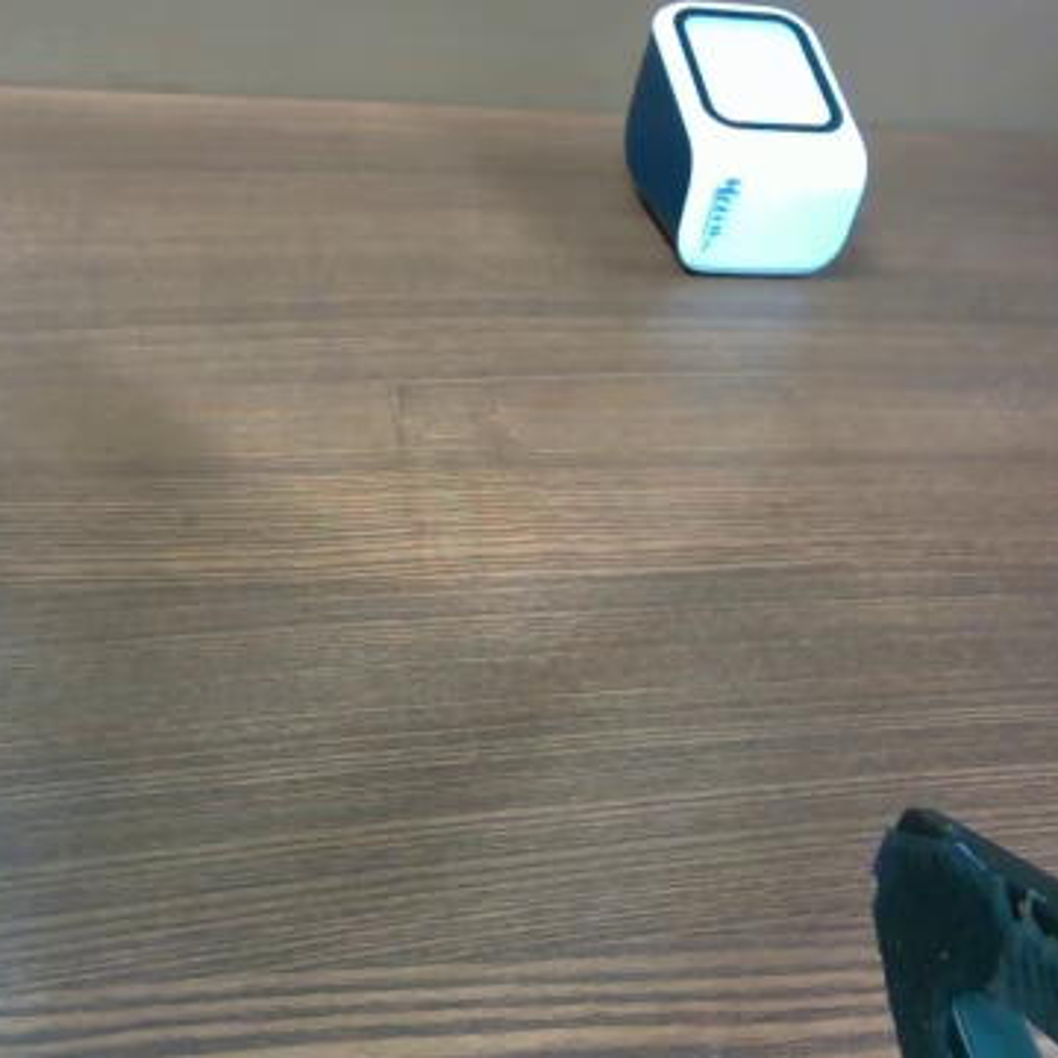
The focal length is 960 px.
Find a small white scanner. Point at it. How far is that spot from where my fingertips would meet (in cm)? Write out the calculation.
Where the fingertips would meet: pixel (384, 868), depth ≈ 9.5 cm
Small white scanner: pixel (745, 148), depth ≈ 43.0 cm
Ahead = object depth - fingertip depth = 43.0 - 9.5 = 33.5 cm
Right of the fingertips ≈ 16.0 cm
Down from the fingertips ≈ -20.7 cm
Straight-line distance = √(ahead² + right² + down²) = √(33.5² + 16.0² + (-20.7)²) = 42.5 cm
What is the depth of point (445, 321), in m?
0.412
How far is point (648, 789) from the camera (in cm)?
26.0
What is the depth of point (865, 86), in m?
0.613
